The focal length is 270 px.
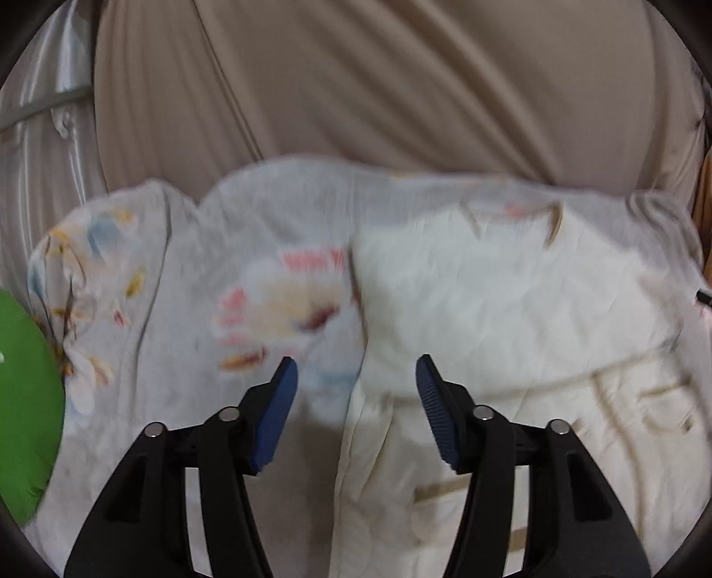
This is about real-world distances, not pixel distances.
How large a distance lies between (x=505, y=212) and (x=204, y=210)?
521 mm

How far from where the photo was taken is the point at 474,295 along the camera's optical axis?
10.77 inches

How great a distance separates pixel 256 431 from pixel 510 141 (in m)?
0.57

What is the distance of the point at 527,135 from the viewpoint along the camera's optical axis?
38.8 cm

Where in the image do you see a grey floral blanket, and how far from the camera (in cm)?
[214,284], 34.5 cm

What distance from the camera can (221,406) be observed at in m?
0.22

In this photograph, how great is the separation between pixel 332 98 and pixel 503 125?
12.38 inches

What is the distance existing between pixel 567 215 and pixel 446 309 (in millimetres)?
303

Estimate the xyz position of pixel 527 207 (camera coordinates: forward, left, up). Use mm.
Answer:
(396, -301, 142)

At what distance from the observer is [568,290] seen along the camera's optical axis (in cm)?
26.9

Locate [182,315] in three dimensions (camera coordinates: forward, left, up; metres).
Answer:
(0.310, 0.228, -0.036)

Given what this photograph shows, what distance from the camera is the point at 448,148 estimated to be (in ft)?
1.46

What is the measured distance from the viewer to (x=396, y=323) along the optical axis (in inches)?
10.01

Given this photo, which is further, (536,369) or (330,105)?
(330,105)

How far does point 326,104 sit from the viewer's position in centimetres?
39.8

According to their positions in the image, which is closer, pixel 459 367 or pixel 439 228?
pixel 459 367

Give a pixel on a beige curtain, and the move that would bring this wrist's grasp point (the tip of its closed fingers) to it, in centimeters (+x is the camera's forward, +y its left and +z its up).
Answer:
(401, 88), offset (23.0, -7.6, 36.5)

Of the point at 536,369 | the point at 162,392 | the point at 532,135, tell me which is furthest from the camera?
the point at 532,135

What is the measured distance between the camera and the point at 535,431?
64 millimetres
